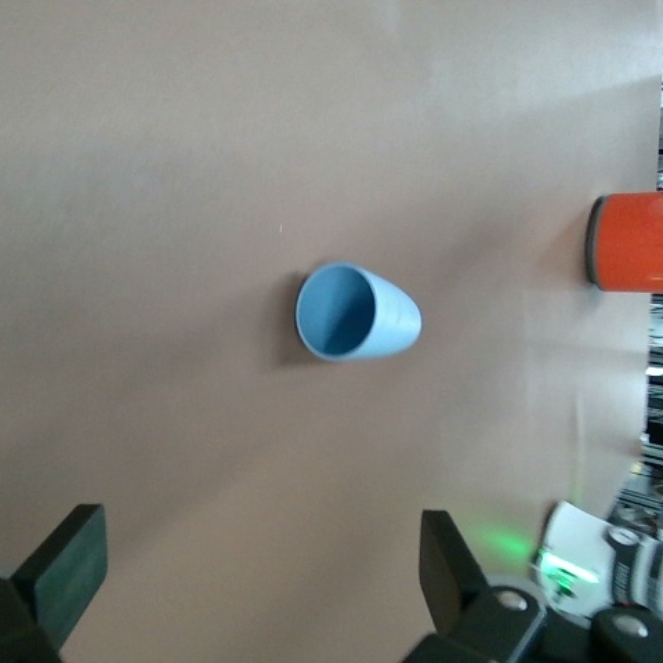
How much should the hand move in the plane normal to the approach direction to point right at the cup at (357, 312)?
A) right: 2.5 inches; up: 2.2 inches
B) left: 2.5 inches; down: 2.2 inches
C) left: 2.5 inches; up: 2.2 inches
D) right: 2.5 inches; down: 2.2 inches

A

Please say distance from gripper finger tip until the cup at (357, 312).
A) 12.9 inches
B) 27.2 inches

A

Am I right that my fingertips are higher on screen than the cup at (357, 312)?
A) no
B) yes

A

